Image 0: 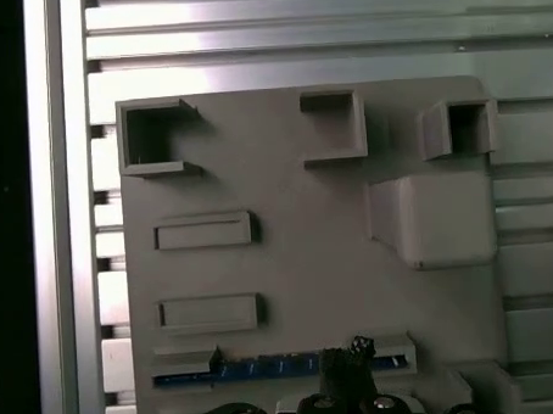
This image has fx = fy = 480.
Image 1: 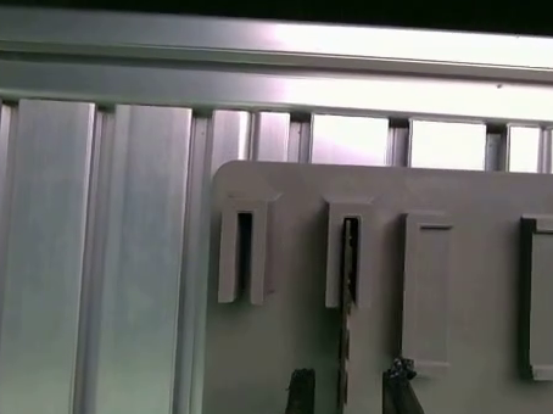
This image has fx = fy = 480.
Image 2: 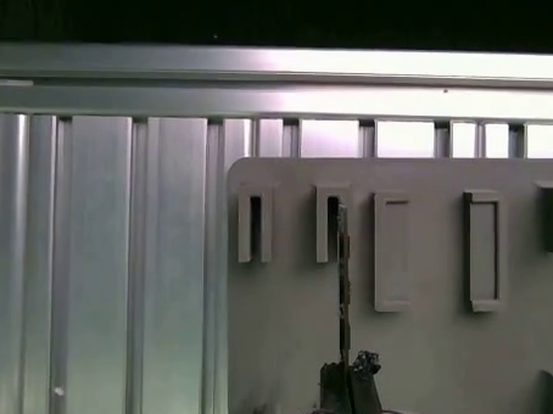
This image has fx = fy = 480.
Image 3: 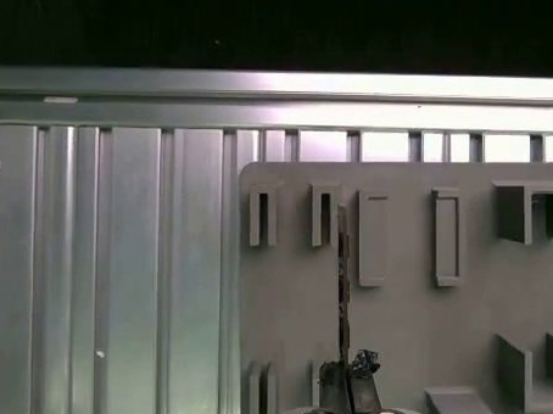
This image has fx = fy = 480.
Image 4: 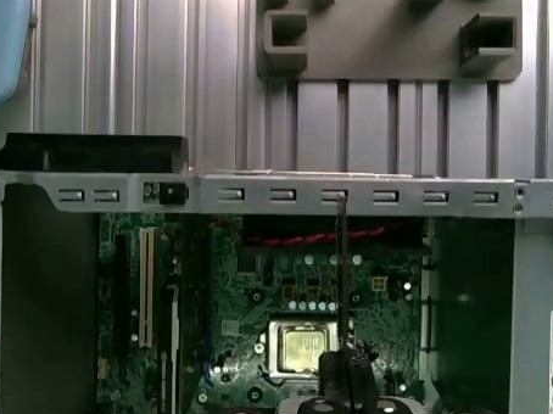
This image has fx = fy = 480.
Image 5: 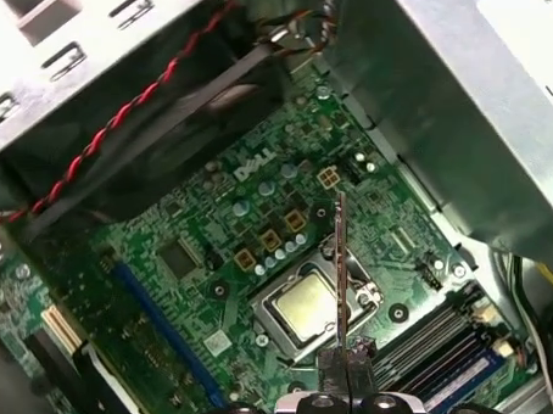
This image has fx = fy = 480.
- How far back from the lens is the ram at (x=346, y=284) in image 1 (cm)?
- approximately 16.4 cm
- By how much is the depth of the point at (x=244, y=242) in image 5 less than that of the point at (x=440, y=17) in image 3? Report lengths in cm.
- 76.6 cm
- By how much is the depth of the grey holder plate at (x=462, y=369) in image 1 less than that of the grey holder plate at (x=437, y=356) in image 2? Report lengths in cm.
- 6.0 cm
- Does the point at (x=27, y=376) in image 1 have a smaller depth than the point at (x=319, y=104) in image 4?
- yes
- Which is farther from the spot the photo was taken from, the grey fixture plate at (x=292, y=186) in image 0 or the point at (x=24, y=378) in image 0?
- the point at (x=24, y=378) in image 0
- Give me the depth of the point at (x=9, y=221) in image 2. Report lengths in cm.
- approximately 26.0 cm
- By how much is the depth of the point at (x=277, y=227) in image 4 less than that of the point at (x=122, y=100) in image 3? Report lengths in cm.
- 9.1 cm
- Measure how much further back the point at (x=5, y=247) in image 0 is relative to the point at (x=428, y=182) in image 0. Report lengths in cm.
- approximately 97.1 cm
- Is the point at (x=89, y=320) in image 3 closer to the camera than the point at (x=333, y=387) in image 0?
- no
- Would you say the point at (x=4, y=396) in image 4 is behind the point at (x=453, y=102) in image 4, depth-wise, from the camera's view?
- no
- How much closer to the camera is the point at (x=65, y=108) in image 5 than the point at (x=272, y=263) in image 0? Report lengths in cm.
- 14.3 cm
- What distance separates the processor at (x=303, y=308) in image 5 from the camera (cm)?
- approximately 28.2 cm
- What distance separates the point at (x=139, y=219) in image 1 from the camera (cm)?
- approximately 19.6 cm
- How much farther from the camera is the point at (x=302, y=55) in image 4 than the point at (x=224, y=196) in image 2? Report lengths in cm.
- 8.2 cm
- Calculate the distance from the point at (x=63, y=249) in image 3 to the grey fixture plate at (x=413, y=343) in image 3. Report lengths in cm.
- approximately 22.8 cm
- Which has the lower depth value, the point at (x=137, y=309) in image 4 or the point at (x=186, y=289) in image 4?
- the point at (x=186, y=289) in image 4
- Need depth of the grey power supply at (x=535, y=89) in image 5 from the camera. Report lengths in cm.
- approximately 13.7 cm
